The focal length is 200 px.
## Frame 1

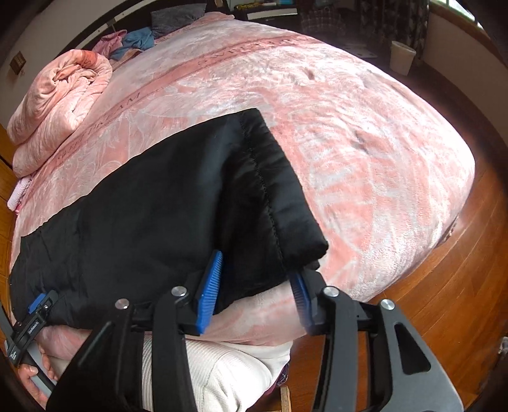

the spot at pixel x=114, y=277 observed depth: 5.1 inches
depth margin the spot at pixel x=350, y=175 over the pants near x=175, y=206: 1.0 inches
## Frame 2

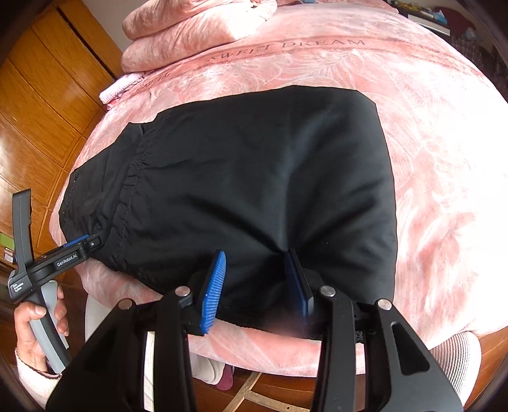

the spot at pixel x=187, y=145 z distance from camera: 6.6 inches
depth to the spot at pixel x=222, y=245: 5.1 inches
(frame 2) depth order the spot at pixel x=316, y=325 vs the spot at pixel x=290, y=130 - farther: the spot at pixel x=290, y=130
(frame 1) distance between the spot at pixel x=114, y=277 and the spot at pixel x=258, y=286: 5.0 inches
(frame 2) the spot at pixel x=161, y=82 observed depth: 19.0 inches
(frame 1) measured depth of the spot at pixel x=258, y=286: 4.4 inches
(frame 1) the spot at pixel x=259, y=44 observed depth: 15.8 inches
